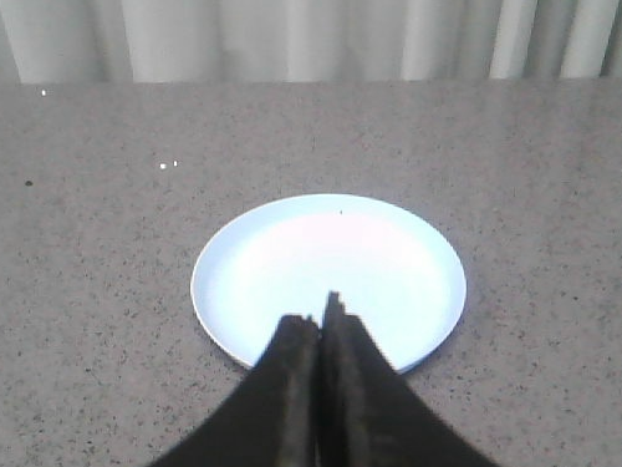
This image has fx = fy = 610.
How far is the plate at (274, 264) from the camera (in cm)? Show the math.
Actual size ≈ 18.4 cm
Edges: (192, 277), (466, 286)
Size in pixels = sqrt((466 - 192)^2 + (286 - 277)^2) = 274 px
Depth = focal length * actual size / size in pixels = 610 * 18.4 / 274 = 41.0 cm
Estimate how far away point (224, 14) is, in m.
0.68
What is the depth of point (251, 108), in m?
0.65
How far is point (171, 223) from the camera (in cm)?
49.1
